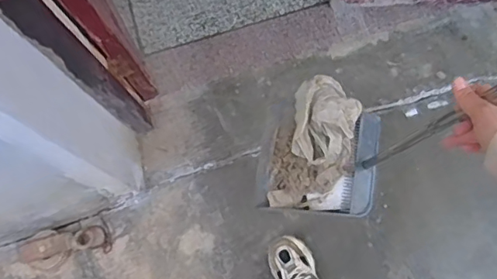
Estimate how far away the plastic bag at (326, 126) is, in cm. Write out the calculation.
Edge pixels: (325, 75), (325, 165)
Actual size ~ 18.6 cm
Size in the image = 165 - 75 = 90 px
Focal length ~ 500 px
Distance from the camera = focal length * actual size / size in the image = 500 * 18.6 / 90 = 103.3 cm
